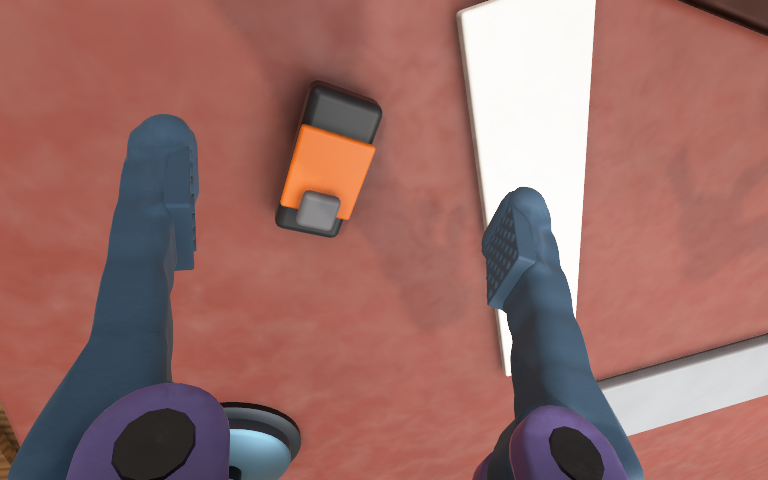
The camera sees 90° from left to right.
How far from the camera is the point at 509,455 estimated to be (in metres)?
0.068

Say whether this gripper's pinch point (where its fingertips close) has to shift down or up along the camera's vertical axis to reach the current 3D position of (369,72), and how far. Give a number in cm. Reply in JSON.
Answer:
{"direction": "up", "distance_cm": 11.8}

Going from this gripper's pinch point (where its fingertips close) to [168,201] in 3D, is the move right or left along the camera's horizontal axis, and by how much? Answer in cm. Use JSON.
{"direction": "left", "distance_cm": 4.0}

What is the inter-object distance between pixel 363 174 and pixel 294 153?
0.190 feet

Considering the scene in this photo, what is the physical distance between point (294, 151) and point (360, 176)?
56 mm

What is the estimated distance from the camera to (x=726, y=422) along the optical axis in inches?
37.04

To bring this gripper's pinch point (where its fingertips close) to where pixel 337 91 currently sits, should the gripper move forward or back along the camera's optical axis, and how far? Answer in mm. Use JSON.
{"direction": "forward", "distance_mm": 158}

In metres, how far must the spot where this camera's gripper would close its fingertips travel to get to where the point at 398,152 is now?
0.233

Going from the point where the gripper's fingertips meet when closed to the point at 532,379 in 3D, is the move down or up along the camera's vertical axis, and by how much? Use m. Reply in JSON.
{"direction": "down", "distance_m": 0.049}

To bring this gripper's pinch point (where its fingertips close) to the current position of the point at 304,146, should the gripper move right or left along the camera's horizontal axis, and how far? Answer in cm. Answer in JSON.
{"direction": "left", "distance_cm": 5.2}

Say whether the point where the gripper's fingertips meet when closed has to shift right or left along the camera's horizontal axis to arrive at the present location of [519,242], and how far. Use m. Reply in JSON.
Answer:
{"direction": "right", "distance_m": 0.049}

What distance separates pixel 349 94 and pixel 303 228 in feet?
0.401

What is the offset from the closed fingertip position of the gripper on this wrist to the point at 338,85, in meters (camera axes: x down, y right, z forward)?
(-0.107, -0.028, 0.179)

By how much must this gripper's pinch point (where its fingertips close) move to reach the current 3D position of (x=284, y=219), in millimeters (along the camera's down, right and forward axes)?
(0, -78, 204)

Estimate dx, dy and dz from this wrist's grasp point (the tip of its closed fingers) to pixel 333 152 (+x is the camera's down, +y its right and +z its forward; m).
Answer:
(-0.051, -0.031, 0.170)

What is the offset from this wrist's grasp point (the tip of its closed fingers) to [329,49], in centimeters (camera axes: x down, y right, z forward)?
(-12.9, -3.3, 16.2)

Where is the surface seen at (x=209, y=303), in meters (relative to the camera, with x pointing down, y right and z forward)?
(0.067, -0.185, 0.410)

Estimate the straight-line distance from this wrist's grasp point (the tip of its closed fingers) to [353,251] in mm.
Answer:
279

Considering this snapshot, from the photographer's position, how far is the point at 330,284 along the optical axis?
1.412 ft

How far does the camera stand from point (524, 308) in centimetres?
10.5
